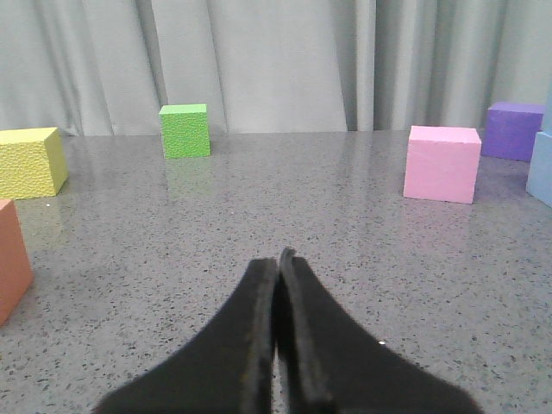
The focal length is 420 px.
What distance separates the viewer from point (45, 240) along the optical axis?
1.164ft

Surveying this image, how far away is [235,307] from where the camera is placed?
0.089 meters

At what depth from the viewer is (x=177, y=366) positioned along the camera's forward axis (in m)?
0.066

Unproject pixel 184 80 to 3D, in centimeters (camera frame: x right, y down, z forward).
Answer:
(-14.4, -16.6, 65.8)

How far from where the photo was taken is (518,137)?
0.516 meters

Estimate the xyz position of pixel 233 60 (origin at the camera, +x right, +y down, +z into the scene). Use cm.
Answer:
(-6.9, -20.0, 66.9)

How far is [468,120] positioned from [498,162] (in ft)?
0.652

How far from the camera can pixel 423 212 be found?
1.269ft

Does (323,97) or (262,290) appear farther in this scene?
(323,97)

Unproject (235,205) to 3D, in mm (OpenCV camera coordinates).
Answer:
(-40, 17, 412)

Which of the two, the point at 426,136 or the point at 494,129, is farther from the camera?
the point at 494,129

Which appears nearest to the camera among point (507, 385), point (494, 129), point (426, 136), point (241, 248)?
point (507, 385)

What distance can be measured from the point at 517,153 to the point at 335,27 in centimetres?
31.5

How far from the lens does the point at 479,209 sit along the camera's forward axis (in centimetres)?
39.2

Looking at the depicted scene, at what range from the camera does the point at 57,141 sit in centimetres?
47.0

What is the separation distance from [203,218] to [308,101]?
1.177 feet

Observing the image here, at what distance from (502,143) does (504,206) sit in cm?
16.7

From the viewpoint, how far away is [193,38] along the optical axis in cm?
63.8

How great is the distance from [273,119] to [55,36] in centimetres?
36.1

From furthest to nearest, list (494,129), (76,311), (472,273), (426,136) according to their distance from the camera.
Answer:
(494,129)
(426,136)
(472,273)
(76,311)

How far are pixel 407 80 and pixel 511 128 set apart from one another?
202mm

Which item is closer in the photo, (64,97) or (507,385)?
(507,385)

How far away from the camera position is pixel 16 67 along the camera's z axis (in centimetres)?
66.0
